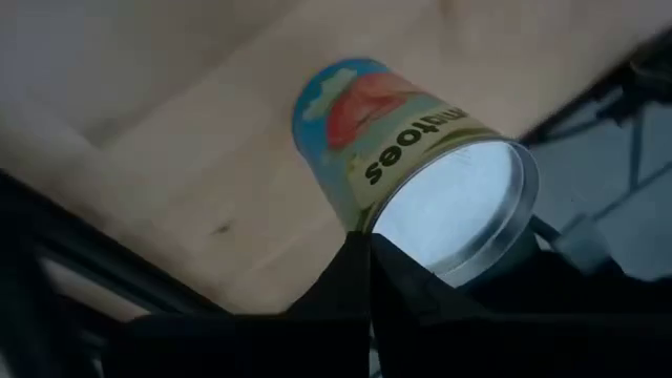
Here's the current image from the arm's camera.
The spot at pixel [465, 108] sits 0.281 m from the camera.
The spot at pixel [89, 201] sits 0.213 m from the camera.
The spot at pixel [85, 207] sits 0.214 m from the camera.
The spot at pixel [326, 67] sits 0.211 m from the camera.
